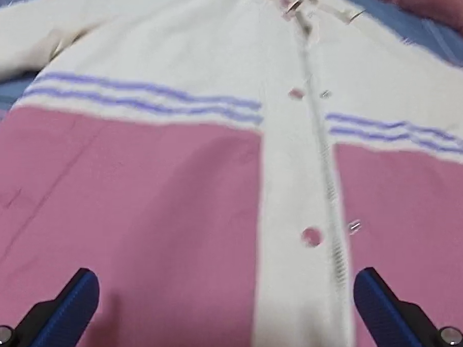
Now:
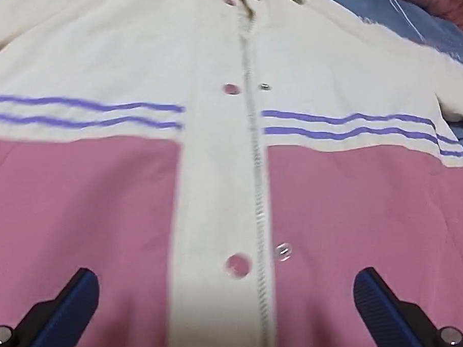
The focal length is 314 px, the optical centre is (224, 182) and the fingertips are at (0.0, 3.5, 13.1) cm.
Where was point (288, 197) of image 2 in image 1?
[351, 185]
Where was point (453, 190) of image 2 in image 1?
out of view
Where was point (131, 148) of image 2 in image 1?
[218, 135]
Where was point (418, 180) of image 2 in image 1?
[453, 184]
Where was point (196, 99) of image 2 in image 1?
[270, 98]
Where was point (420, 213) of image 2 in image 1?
[454, 211]
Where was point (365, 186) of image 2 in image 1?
[410, 182]
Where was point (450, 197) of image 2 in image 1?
out of view
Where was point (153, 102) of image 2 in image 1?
[235, 97]
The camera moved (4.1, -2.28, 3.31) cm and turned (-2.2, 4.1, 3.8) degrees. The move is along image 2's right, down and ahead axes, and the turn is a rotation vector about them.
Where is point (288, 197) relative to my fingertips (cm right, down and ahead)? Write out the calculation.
In image 1: (351, 185)
Lens distortion: too large to triangulate
Depth by eye ~ 21.8 cm
Right of the camera = (x - centre x) * depth / focal length = (288 - 224) * 21.8 / 314 = 4.4 cm
Down from the camera = (y - centre y) * depth / focal length = (197 - 182) * 21.8 / 314 = 1.0 cm
Offset = (right, down, depth) - fingertips = (4.4, 1.0, 21.8) - (0.0, 3.5, 13.1) = (4.4, -2.5, 8.7) cm
Is that point where the fingertips would close? no
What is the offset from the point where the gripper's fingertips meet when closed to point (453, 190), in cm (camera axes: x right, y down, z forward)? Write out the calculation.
In image 1: out of view, so can't triangulate
Depth by eye ~ 24.9 cm
Right of the camera ~ 22.6 cm
Down from the camera ~ 0.8 cm
Offset = (right, down, depth) - fingertips = (22.6, 0.8, 24.9) - (0.0, 3.5, 13.1) = (22.6, -2.7, 11.8) cm
Is that point where the fingertips would close? no
